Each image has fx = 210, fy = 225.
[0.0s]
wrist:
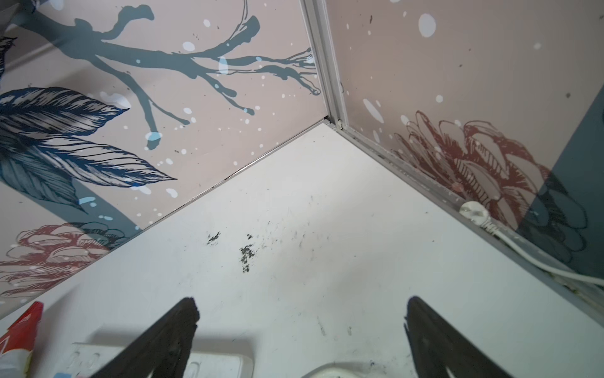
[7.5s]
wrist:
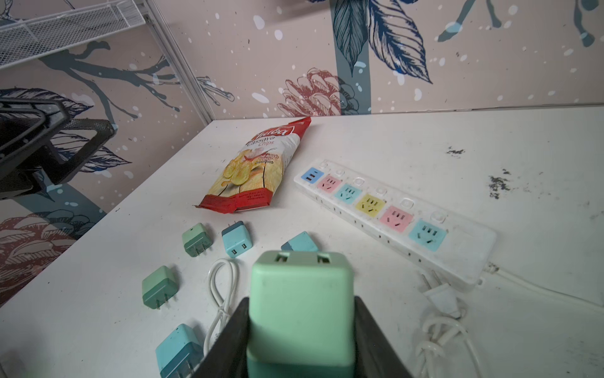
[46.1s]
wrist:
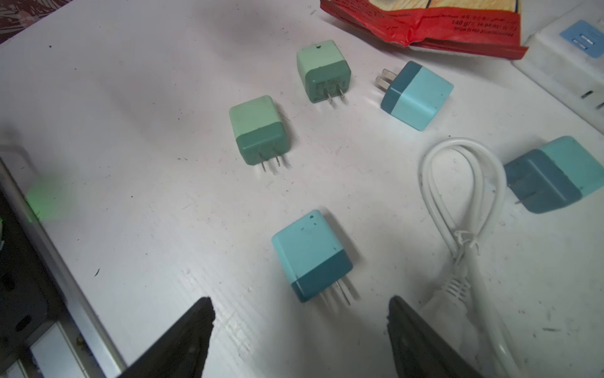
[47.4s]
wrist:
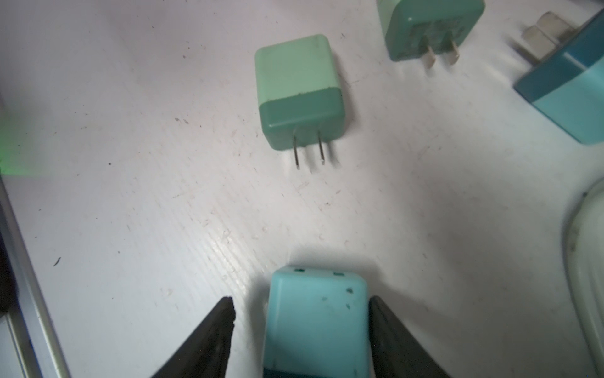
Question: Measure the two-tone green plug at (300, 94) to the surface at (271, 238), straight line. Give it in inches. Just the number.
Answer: 2.8

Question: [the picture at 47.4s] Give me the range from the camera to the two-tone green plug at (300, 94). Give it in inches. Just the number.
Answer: 3.9

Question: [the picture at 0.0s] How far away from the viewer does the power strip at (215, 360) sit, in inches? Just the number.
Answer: 9.2

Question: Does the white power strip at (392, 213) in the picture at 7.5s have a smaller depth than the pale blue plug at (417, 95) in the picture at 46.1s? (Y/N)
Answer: N

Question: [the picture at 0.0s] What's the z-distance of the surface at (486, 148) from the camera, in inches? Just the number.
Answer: 10.2

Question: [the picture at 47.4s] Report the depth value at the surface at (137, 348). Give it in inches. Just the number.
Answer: 4.4

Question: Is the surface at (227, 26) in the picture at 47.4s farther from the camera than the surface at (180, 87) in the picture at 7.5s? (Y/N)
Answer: N

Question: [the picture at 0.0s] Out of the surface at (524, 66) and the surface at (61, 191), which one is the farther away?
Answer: surface at (61, 191)

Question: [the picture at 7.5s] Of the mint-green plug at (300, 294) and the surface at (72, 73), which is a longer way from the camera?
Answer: surface at (72, 73)

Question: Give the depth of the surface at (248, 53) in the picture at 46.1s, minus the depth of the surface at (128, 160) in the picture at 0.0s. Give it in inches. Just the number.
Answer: -8.3

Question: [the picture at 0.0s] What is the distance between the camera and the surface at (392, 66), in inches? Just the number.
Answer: 12.7

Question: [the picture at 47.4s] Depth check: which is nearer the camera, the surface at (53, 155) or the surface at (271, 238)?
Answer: surface at (271, 238)

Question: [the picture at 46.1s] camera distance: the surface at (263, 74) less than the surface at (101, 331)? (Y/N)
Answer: N

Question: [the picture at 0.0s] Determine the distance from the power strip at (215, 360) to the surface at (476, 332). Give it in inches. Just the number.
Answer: 10.7

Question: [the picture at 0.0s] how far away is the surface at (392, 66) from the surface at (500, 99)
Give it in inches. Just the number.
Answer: 6.0

